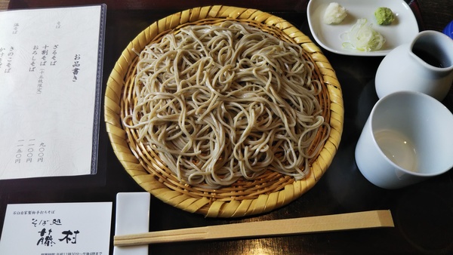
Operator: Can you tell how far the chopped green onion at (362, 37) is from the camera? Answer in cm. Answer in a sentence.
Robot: The chopped green onion at (362, 37) appears at a camera distance of 45.5 cm.
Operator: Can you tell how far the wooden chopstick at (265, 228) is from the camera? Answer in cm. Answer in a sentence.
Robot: The wooden chopstick at (265, 228) appears at a camera distance of 36.3 cm.
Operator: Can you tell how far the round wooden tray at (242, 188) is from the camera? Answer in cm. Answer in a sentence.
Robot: The round wooden tray at (242, 188) appears at a camera distance of 38.3 cm.
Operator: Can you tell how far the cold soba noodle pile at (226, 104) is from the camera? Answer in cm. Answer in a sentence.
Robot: The cold soba noodle pile at (226, 104) appears at a camera distance of 39.3 cm.
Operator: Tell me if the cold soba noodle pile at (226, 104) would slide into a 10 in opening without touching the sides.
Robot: Yes.
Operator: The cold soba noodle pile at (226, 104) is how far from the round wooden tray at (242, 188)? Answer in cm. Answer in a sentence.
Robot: The round wooden tray at (242, 188) and the cold soba noodle pile at (226, 104) are 7.7 cm apart.
